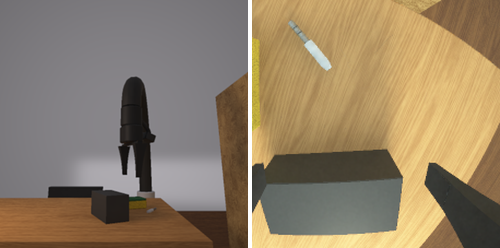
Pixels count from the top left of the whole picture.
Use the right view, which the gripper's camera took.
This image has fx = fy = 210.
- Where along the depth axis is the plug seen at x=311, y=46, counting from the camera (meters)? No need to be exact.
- 0.19 m
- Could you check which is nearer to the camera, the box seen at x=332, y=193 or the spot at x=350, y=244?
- the box seen at x=332, y=193
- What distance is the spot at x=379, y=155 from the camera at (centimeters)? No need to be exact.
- 22 cm
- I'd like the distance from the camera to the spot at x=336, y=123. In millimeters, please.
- 220 mm
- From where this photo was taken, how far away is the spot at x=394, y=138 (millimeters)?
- 237 mm
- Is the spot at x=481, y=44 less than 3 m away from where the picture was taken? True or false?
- true
